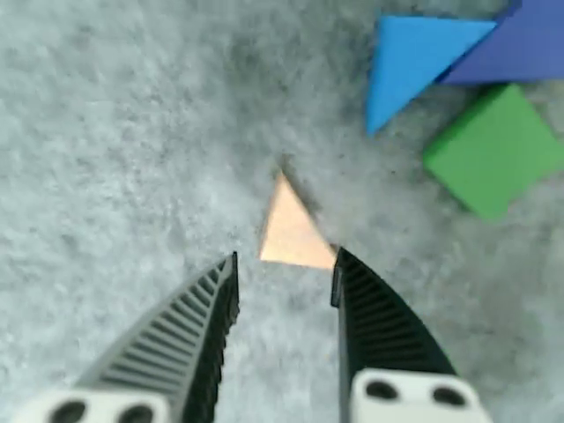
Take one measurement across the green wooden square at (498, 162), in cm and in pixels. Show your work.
Physical size: about 3.6 cm
Edges: (461, 113), (522, 192)
Size in pixels = sqrt((522 - 461)^2 + (192 - 113)^2) = 100 px
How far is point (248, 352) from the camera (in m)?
0.179
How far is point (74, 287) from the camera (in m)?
0.158
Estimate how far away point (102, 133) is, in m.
0.127
